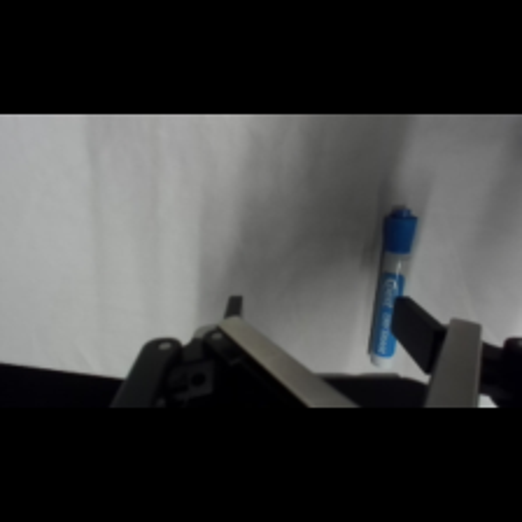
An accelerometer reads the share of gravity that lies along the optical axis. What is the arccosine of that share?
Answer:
19 degrees
